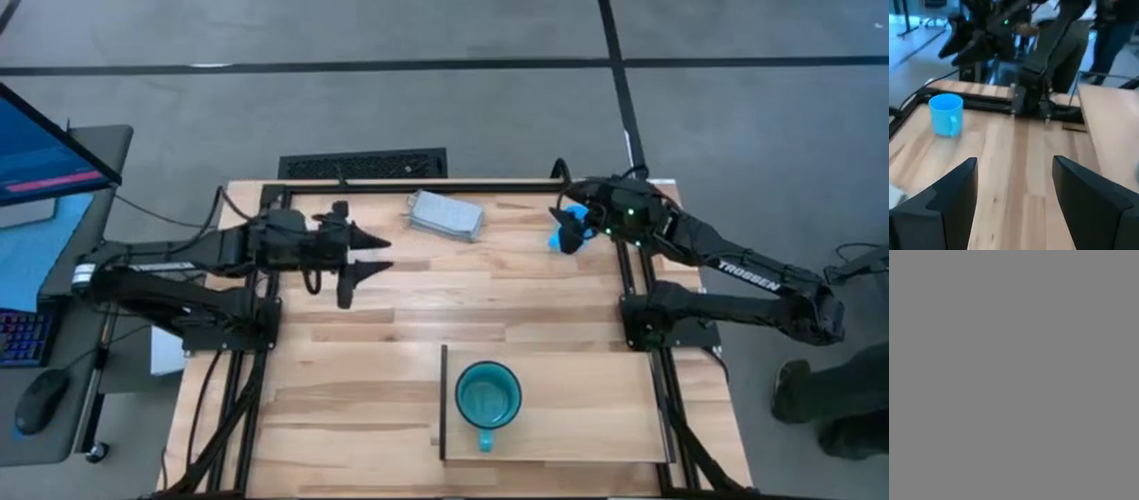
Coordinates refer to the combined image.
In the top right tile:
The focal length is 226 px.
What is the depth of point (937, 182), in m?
0.078
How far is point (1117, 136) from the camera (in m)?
0.407
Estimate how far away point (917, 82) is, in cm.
275.3
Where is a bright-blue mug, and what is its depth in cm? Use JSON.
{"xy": [946, 115], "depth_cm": 55.4}
